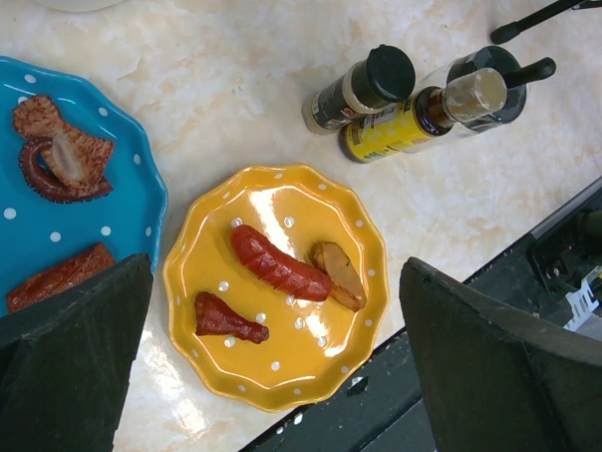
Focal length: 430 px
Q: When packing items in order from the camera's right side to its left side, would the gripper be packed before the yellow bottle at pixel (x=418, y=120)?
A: No
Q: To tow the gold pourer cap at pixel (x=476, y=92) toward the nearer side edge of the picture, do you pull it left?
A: No
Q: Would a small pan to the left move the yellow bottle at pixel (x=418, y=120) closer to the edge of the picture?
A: Yes
